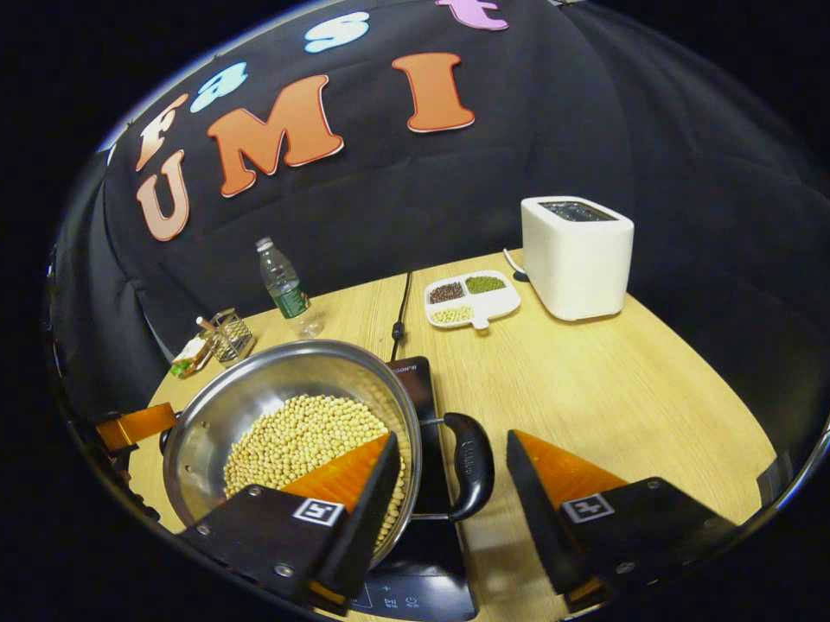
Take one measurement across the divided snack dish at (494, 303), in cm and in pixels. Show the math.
Physical size: about 15.5 cm
Edges: (425, 311), (517, 292)
Size in the image = sqrt((517 - 425)^2 + (311 - 292)^2) = 94 px
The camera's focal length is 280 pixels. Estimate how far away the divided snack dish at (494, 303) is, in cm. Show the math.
Depth = focal length * physical size / size in the image = 280 * 15.5 / 94 = 46.2 cm
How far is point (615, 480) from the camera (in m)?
0.078
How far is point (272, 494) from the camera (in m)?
0.062
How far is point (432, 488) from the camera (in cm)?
17.1
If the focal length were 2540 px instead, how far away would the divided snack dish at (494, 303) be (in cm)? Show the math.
Depth = focal length * physical size / size in the image = 2540 * 15.5 / 94 = 418.8 cm
